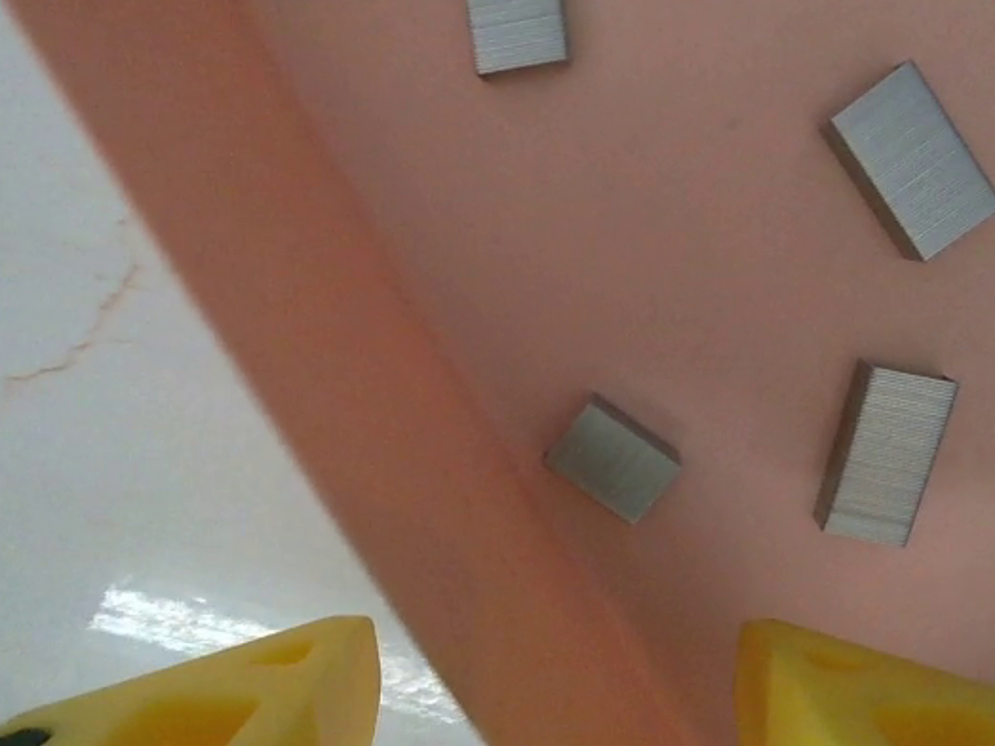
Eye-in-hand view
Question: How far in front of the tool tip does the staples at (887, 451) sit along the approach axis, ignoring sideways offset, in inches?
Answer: About 1.1 inches along the axis.

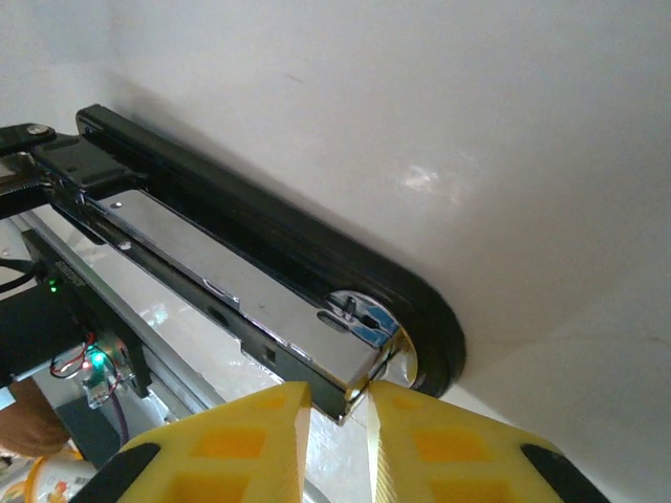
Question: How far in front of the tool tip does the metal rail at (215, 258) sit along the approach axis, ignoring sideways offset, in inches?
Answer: About 0.9 inches along the axis.

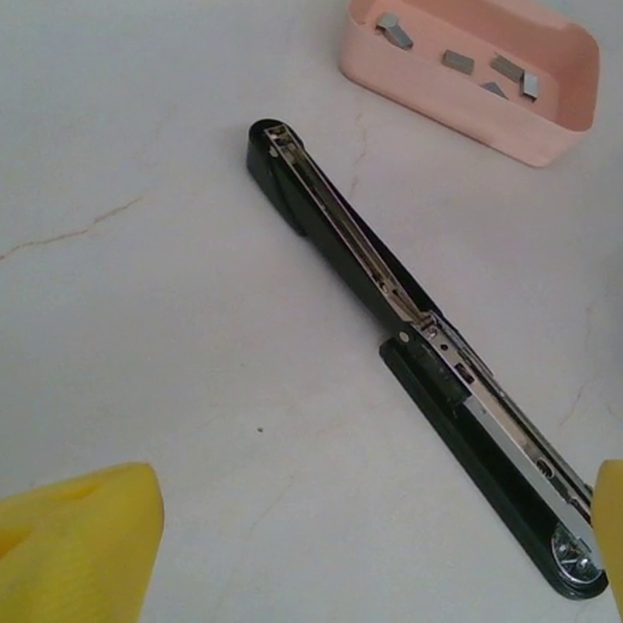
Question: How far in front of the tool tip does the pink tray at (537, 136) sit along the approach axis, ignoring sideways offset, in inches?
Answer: About 12.0 inches along the axis.

